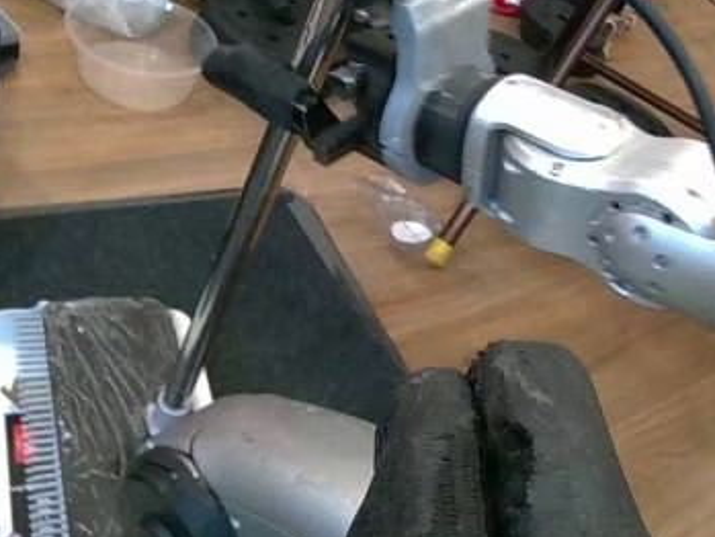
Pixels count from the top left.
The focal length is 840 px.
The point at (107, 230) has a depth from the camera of 33.1 inches.
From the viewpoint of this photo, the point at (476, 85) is 13.4 inches away.
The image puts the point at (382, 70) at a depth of 14.2 inches.
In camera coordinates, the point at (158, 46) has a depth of 41.0 inches.
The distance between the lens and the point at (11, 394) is 26.0 inches.
